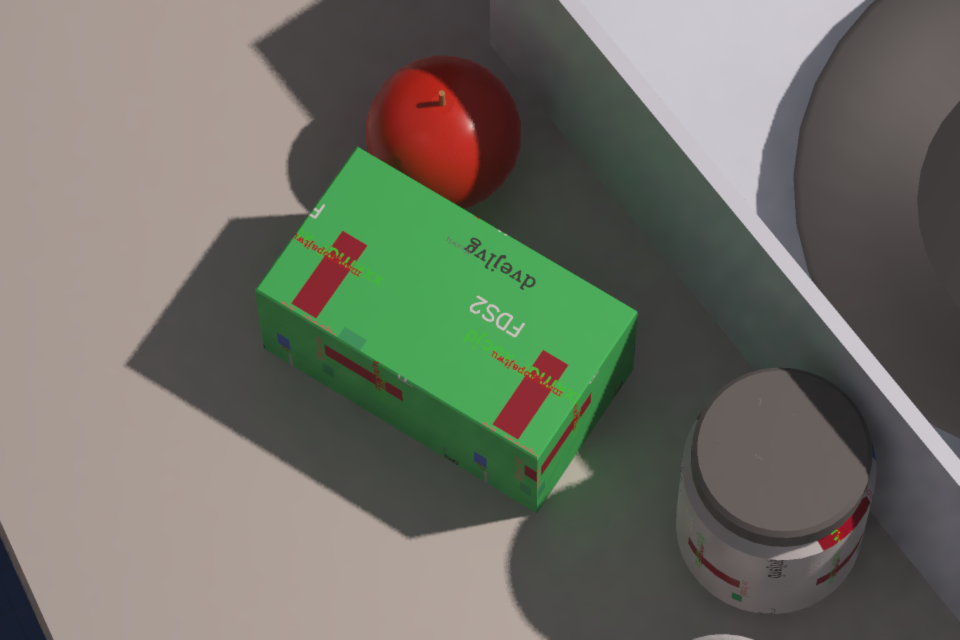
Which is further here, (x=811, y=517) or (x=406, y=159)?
(x=406, y=159)

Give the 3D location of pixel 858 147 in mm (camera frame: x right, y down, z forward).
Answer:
(157, -71, 1692)

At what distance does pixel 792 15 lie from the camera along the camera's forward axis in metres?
1.73

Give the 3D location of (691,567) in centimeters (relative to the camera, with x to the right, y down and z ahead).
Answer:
(8.4, 9.9, 163.0)

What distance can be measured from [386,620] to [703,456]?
0.16 meters

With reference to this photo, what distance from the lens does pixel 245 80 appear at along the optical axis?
1.72 m

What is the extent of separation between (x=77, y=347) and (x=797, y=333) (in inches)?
11.89

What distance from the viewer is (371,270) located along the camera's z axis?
5.314 ft

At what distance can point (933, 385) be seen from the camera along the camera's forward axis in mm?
1649

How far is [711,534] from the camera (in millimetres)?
1571

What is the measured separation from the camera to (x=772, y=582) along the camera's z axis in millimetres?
1591

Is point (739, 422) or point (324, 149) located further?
point (324, 149)

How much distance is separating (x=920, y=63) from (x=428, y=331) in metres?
0.25

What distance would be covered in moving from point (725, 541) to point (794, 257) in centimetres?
16.8

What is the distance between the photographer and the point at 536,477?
5.283 feet

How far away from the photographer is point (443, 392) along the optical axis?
1.60 meters
